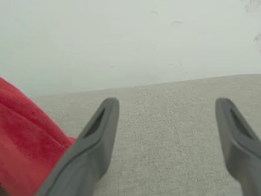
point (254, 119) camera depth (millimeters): 305
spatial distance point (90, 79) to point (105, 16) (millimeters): 154
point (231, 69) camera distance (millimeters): 588
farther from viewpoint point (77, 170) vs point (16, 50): point (16, 50)
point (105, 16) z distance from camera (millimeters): 534
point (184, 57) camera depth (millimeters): 574
